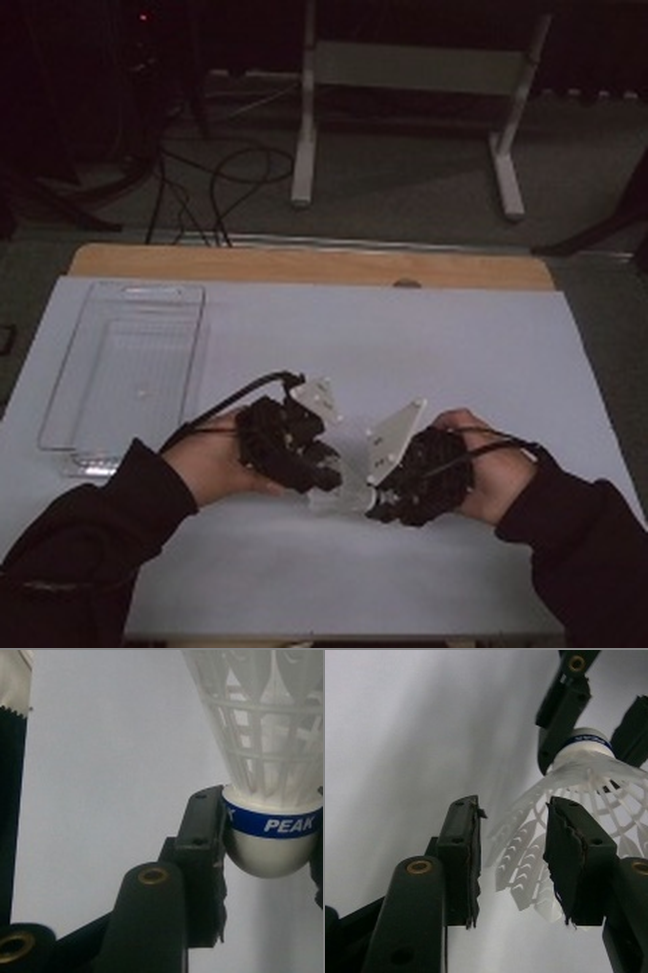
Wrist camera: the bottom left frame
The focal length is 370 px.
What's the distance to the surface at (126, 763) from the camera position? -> 19.4 cm
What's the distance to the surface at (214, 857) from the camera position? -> 7.4 cm
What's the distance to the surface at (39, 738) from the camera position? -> 20.3 cm
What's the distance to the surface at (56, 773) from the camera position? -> 20.0 cm
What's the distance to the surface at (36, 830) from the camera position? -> 19.8 cm
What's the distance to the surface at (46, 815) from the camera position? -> 19.8 cm
